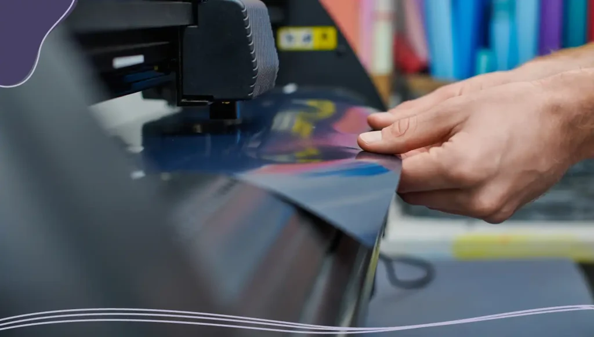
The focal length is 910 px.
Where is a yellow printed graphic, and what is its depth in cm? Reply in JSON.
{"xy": [307, 39], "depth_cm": 89.8}
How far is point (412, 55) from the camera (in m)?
1.170
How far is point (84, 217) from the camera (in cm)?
44.5
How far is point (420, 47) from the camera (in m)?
1.161
